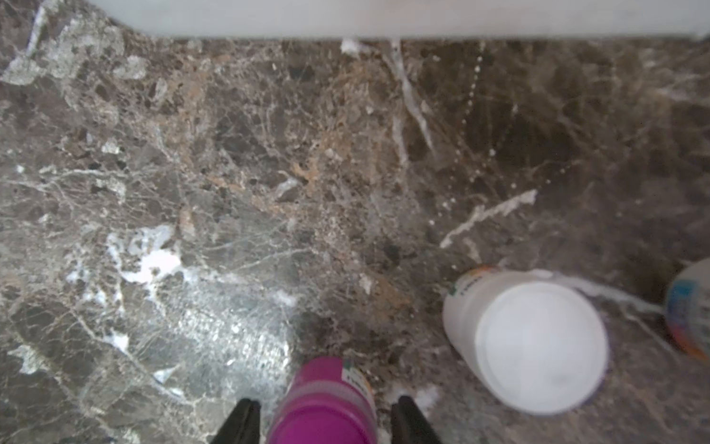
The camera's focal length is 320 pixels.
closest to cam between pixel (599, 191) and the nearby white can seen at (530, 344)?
The nearer one is the nearby white can seen at (530, 344).
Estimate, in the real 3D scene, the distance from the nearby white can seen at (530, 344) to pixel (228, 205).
Somewhere around 10.8 cm.
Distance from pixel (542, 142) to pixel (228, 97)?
Around 11.8 cm.
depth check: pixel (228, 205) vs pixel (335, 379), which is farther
My answer is pixel (228, 205).
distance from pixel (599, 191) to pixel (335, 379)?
Around 11.0 cm.
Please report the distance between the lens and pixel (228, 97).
12.4 cm from the camera.
